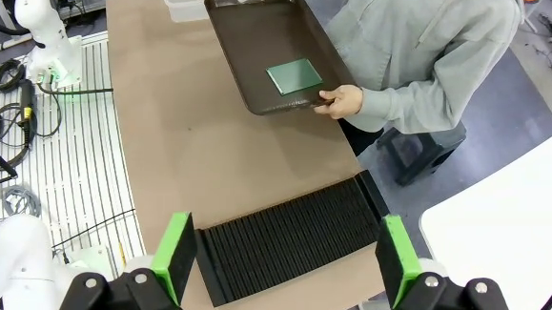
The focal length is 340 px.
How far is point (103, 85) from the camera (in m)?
1.052
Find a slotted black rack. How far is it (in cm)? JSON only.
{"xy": [250, 253], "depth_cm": 73.9}
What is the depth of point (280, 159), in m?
0.889
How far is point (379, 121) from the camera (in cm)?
91.2
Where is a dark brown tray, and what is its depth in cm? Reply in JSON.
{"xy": [272, 31], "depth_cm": 86.0}
